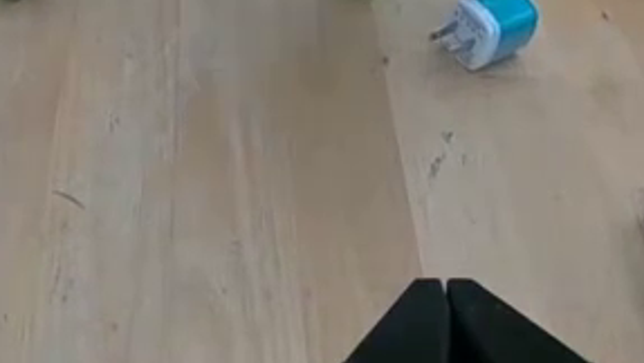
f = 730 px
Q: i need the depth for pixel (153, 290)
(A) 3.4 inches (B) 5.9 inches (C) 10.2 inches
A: (C)
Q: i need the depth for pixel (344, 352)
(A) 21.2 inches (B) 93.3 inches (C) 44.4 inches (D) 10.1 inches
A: (D)
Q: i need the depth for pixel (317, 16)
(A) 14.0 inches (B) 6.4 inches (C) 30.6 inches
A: (A)
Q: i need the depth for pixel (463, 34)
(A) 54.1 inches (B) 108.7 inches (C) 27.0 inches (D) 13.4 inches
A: (D)
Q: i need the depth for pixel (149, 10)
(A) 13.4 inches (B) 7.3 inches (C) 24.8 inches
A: (A)
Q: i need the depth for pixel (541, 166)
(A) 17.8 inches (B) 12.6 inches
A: (B)
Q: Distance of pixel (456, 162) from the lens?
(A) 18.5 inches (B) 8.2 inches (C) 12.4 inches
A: (C)
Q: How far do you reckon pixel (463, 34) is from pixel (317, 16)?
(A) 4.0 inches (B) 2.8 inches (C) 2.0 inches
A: (B)
